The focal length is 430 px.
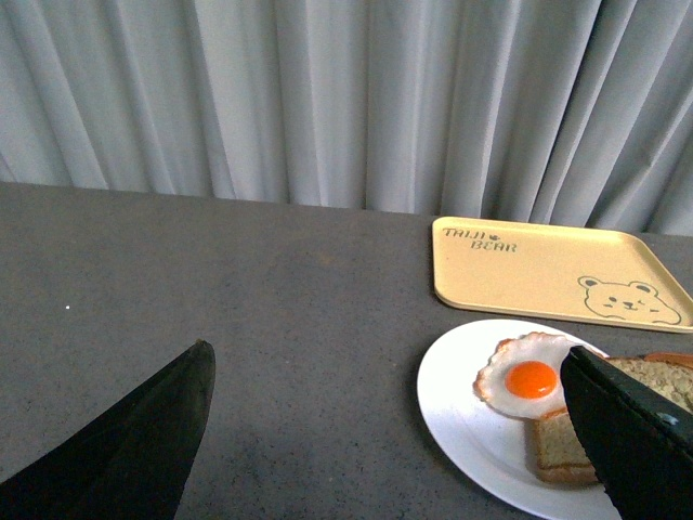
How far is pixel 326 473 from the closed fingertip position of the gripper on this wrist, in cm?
26.2

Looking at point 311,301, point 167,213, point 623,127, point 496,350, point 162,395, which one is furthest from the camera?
point 167,213

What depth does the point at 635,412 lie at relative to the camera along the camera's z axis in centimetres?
7.6

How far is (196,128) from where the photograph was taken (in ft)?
2.28

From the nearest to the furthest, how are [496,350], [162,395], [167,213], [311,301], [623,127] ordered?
[162,395] < [496,350] < [311,301] < [623,127] < [167,213]

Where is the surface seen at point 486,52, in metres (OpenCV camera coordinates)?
(0.181, -0.276, 0.554)

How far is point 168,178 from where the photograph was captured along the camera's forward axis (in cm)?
74.3

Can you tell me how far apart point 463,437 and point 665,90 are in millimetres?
531

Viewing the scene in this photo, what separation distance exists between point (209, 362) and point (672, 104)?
0.69 m

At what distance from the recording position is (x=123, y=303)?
0.51 metres

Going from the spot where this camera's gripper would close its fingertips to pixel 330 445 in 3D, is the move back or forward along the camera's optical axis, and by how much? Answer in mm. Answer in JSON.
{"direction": "forward", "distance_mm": 245}

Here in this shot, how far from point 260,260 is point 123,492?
53.5 centimetres

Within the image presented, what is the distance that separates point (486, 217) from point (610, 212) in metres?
0.18

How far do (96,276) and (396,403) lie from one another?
419 millimetres

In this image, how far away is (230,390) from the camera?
39.5 centimetres

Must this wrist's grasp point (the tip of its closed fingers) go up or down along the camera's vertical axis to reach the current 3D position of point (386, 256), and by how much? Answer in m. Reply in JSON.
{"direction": "up", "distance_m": 0.036}

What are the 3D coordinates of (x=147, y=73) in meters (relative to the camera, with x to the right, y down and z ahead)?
(-0.298, -0.290, 0.643)

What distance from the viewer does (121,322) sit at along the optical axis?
0.48 meters

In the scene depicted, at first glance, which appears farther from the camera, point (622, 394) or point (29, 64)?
point (29, 64)

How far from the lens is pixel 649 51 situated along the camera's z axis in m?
0.51

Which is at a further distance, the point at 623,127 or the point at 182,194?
the point at 182,194

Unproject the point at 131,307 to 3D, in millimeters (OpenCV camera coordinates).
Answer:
(-251, 48, 502)

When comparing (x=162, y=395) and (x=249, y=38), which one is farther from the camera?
(x=249, y=38)

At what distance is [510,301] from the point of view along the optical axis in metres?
0.52

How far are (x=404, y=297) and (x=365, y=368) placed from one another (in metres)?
0.13

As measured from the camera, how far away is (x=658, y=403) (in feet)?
0.25

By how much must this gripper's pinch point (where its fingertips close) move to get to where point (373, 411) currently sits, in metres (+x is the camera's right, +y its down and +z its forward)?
(0.015, 0.105, 0.275)
